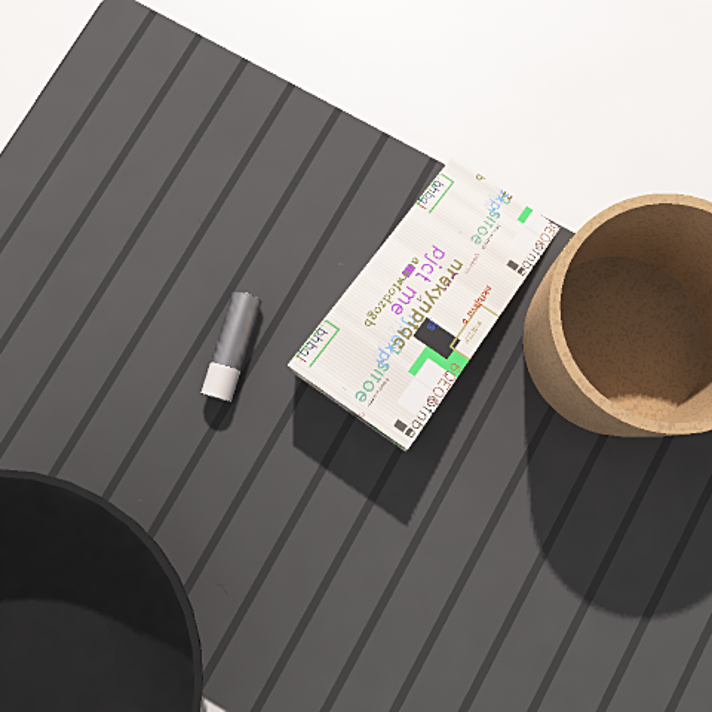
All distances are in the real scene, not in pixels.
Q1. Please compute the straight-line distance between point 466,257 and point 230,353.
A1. 11.9 cm

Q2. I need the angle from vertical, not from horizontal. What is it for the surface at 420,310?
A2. 77°

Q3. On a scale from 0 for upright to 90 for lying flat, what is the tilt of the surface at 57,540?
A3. 56°

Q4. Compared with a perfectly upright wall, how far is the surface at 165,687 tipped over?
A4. 48°

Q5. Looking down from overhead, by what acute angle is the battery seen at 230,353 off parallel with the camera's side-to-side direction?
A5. 74°

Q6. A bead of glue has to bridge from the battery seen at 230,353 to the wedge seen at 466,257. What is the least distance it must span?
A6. 2.4 cm

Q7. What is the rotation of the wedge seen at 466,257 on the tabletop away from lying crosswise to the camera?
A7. 55°

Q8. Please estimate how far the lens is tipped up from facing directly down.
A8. 9°

